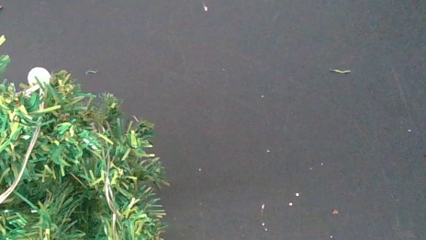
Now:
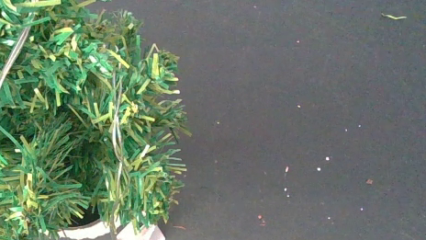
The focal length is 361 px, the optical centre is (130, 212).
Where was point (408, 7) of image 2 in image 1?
[351, 63]
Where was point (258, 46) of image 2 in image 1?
[229, 102]
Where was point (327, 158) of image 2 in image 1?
[297, 194]
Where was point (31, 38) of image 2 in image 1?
[41, 132]
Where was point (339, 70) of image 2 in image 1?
[299, 118]
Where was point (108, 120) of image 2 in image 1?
[102, 181]
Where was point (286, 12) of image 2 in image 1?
[250, 72]
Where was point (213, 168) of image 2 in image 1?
[198, 210]
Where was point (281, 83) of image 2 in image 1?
[251, 132]
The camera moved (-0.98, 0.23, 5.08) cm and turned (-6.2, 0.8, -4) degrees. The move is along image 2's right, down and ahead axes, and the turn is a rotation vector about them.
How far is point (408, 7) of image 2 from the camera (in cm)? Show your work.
Match in image 1: (351, 63)
Lens distortion: small
Corrected for the turn = (351, 63) rotated by (6.2, -0.8, 4) degrees = (367, 33)
Shift in x = 367 - 408 = -41 px
Pixels from centre = 367 - 130 = 237 px
Depth = (focal length * move right - pixels from centre * move ahead) / shift = (361 * (-0.98) - 237 * 5.08) / (-41) = (-353.78 - 1203.96) / (-41) = -1557.74 / (-41) = 38.0 cm
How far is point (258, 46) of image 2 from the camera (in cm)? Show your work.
Match in image 1: (229, 102)
Lens distortion: small
Corrected for the turn = (229, 102) rotated by (6.2, -0.8, 4) degrees = (236, 66)
Shift in x = 236 - 258 = -22 px
Pixels from centre = 236 - 130 = 106 px
Depth = (focal length * move right - pixels from centre * move ahead) / shift = (361 * (-0.98) - 106 * 5.08) / (-22) = (-353.78 - 538.48) / (-22) = -892.26 / (-22) = 40.6 cm
